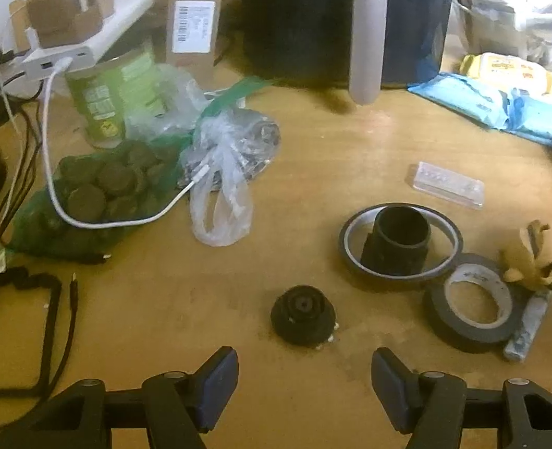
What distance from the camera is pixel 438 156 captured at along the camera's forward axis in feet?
1.204

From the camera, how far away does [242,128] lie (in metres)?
0.367

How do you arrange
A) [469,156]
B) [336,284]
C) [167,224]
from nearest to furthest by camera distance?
[336,284] → [167,224] → [469,156]

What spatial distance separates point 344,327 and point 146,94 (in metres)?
0.299

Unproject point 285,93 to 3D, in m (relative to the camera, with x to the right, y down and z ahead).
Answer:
(0.009, -0.160, 0.454)

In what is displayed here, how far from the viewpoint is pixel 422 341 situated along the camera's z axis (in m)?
0.237

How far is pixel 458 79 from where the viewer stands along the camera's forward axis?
44.5 cm

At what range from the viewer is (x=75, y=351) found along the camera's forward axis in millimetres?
240

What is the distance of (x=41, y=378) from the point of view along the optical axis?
0.219m

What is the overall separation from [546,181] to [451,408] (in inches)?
15.08

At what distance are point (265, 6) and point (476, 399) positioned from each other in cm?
42.4

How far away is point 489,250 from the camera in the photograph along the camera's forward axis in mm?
285

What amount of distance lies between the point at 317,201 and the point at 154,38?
0.260 meters

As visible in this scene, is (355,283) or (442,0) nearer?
(355,283)

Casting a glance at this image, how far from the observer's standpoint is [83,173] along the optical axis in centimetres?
28.9

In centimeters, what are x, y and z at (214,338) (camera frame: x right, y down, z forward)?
(-4.1, 7.4, 24.6)

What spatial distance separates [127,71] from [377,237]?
28.1 centimetres

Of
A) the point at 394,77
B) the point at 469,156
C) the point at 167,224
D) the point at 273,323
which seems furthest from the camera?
the point at 394,77

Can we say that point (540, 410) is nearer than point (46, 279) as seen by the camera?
Yes

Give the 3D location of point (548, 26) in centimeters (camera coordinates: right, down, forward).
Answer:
(34.1, -27.2, 36.3)

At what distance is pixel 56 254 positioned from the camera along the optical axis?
0.915ft

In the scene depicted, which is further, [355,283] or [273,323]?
[355,283]

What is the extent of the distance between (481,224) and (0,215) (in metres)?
0.473
